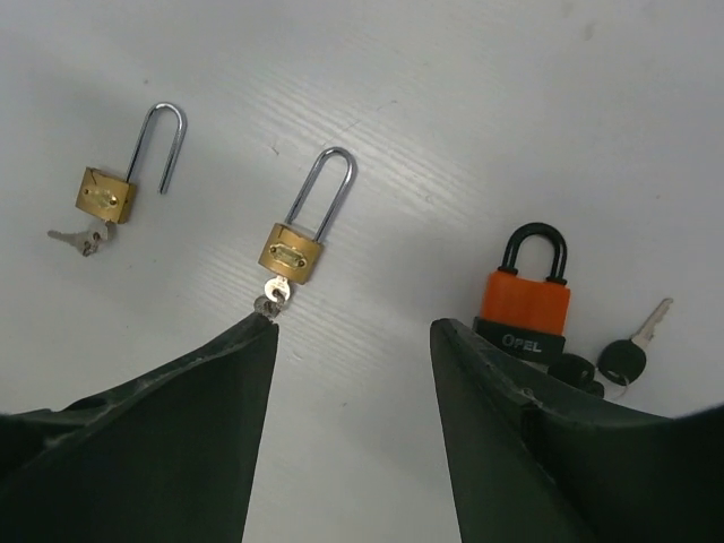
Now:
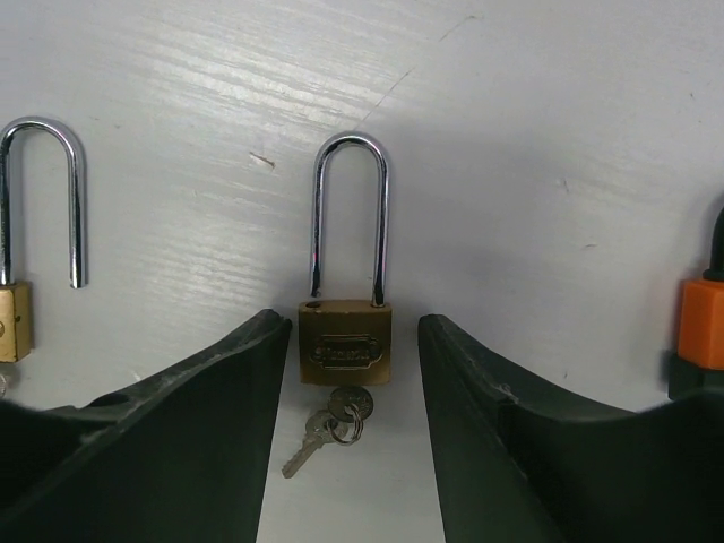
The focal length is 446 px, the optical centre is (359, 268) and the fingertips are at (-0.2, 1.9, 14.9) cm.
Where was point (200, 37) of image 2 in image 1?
[258, 82]
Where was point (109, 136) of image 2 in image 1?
[201, 121]
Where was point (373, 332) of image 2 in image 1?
[307, 253]
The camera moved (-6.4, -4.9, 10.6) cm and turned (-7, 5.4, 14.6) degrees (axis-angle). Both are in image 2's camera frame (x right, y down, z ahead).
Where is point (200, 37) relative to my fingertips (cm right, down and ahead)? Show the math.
Same point in image 1: (258, 82)
Lens distortion: small
Corrected for the turn = (258, 82) rotated by (7, -5.4, -14.6) degrees = (150, 48)
Shift in x = 150 − 200 = -50 px
Pixels from centre = 150 − 359 = -209 px
Depth = (focal length × move right − pixels from centre × move ahead) / shift = (446 × (-6.4) − (-209) × 10.6) / (-50) = (-2854.4 − (-2215.4)) / (-50) = -639 / (-50) = 12.8 cm
Right of the camera = (x − centre x) × depth / focal length = (200 − 359) × 12.8 / 446 = -4.6 cm
Down from the camera = (y − centre y) × depth / focal length = (37 − 268) × 12.8 / 446 = -6.6 cm
Offset = (right, down, depth) − fingertips = (-4.6, -6.6, 12.8) − (-0.2, 1.9, 14.9) = (-4.4, -8.5, -2.1) cm
Between the fingers? no
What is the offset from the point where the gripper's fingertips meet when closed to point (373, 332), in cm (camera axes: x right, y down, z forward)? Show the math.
Same point in image 1: (307, 253)
Lens distortion: small
Corrected for the turn = (307, 253) rotated by (7, -5.4, -14.6) degrees = (254, 217)
Shift in x = 254 − 373 = -119 px
Pixels from centre = 254 − 359 = -105 px
Depth = (focal length × move right − pixels from centre × move ahead) / shift = (446 × (-6.4) − (-105) × 10.6) / (-119) = (-2854.4 − (-1113)) / (-119) = -1741.4 / (-119) = 14.6 cm
Right of the camera = (x − centre x) × depth / focal length = (373 − 359) × 14.6 / 446 = 0.5 cm
Down from the camera = (y − centre y) × depth / focal length = (332 − 268) × 14.6 / 446 = 2.1 cm
Offset = (right, down, depth) − fingertips = (0.5, 2.1, 14.6) − (-0.2, 1.9, 14.9) = (0.7, 0.2, -0.3) cm
Between the fingers? yes
